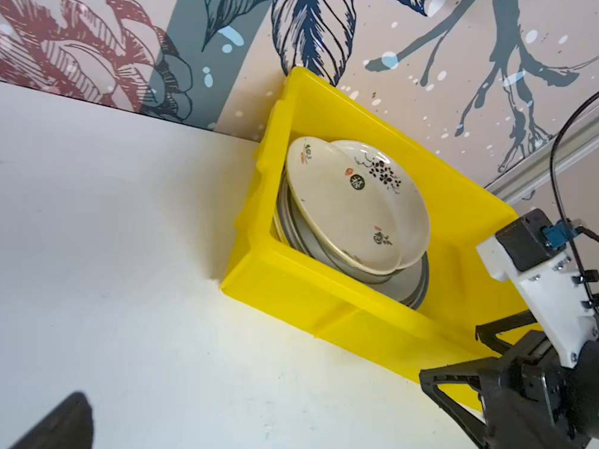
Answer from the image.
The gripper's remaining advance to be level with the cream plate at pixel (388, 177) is 0.38 m.
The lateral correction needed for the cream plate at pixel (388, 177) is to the right.
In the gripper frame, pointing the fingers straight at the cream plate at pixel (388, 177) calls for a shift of 0.13 m to the right and 0.13 m down.
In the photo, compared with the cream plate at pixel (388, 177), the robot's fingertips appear lower.
